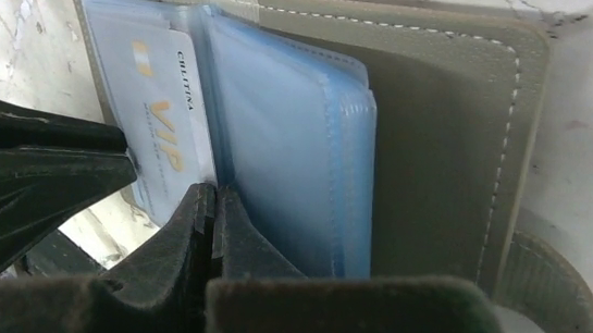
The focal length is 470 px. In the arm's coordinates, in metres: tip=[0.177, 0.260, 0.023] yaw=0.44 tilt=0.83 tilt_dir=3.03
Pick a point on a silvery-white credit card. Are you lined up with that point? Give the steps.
Silvery-white credit card: at (144, 51)
Spot straight below the gripper: (245, 179)
Error right in the image ≈ -0.030 m
Error up in the image ≈ 0.041 m
Image right, in the arm's axes = (cos(yaw), sin(yaw)) = (cos(0.44), sin(0.44)) = (0.905, 0.426)
Image up, in the arm's axes = (-sin(yaw), cos(yaw)) = (-0.426, 0.905)
Move = error right × image right + error up × image up = -0.030 × (0.905, 0.426) + 0.041 × (-0.426, 0.905) = (-0.045, 0.024) m
Target = tip + move = (0.177, 0.260) + (-0.045, 0.024) = (0.132, 0.284) m
Distance to move = √((-0.045)² + 0.024²) = 0.051 m
Lined up (within 0.02 m)? 0.051 ≥ 0.02, so no
